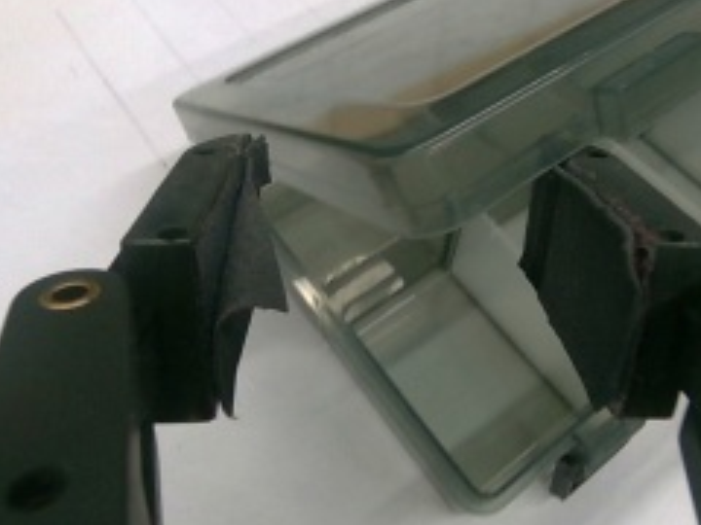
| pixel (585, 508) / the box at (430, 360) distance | 0.058 m. |
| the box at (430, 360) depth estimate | 0.194 m. |
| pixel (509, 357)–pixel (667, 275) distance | 0.120 m. |
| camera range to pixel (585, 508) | 0.175 m. |
